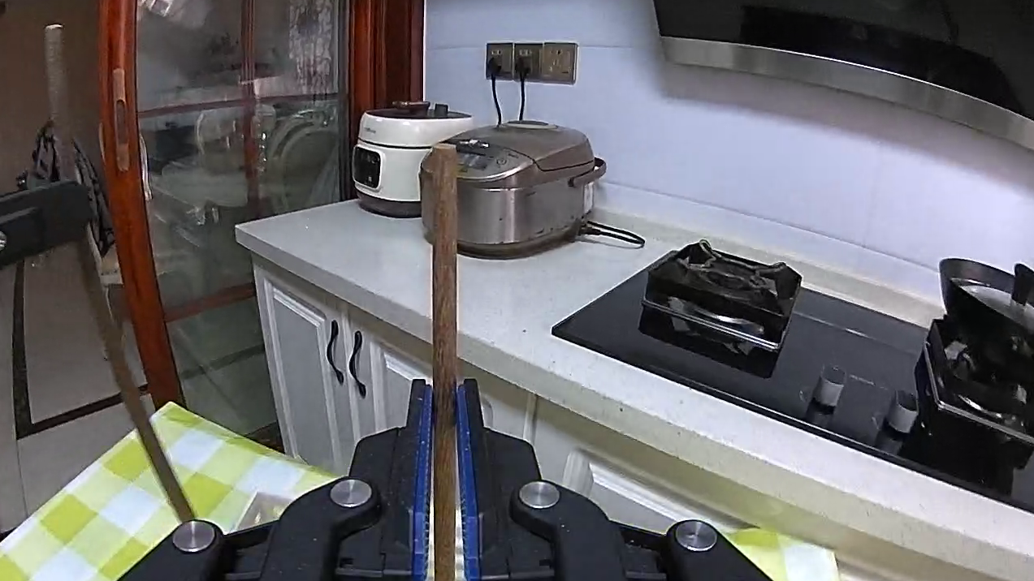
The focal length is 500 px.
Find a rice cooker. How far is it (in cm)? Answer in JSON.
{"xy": [400, 135], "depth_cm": 103.5}
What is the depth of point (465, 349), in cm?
62.0
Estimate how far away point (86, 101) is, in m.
3.880
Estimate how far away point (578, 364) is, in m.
0.541
